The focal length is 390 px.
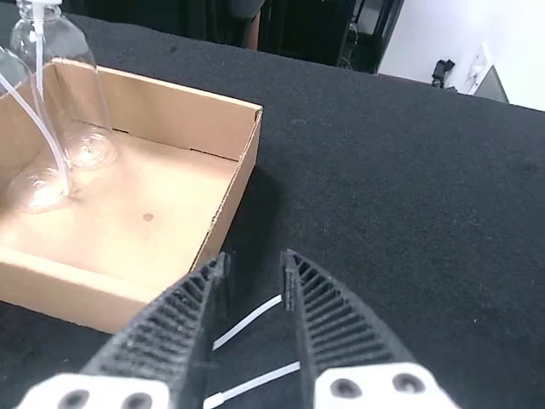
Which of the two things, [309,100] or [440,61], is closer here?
[309,100]

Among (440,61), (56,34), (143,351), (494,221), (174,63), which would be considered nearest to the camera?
(143,351)

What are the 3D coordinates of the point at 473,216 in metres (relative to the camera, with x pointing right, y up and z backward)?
(0.179, -0.014, -0.336)

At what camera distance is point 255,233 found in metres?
0.300

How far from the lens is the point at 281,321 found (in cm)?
25.1

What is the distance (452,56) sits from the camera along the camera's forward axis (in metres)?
1.541

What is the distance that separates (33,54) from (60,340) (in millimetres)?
176

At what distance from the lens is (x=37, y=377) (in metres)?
0.212

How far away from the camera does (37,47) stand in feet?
0.773

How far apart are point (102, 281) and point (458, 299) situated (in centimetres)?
23.8

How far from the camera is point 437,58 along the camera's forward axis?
1.592 meters

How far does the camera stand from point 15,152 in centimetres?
30.1

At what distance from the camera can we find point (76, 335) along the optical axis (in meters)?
0.229

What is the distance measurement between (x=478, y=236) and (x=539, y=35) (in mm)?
921

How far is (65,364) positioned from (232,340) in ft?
0.309

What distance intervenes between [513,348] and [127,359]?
0.883ft

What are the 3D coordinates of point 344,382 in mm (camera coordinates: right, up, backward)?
(16, -37, -78)

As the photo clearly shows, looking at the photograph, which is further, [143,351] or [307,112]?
[307,112]

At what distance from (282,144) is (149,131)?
12.3 centimetres

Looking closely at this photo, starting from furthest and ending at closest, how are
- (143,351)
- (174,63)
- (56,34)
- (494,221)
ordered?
(174,63), (494,221), (56,34), (143,351)

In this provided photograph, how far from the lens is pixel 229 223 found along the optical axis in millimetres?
282

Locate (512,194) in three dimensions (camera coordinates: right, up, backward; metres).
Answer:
(0.228, 0.005, -0.360)

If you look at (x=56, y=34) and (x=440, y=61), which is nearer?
(x=56, y=34)
